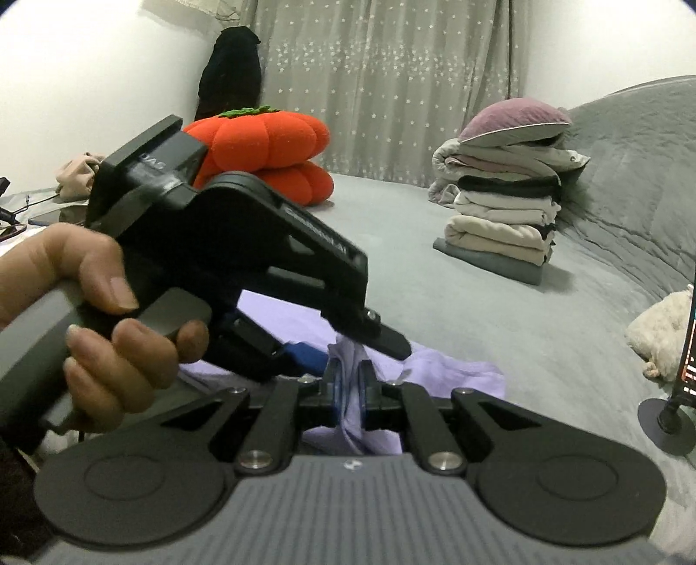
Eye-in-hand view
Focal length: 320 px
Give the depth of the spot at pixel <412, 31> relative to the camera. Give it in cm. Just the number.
187.2
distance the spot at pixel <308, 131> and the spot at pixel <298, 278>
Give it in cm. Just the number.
60.9
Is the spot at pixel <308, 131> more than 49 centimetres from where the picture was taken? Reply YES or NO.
YES
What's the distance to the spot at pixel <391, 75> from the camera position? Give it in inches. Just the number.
81.2
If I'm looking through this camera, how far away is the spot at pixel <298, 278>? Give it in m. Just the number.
0.113
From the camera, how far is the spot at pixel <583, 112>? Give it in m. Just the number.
0.978
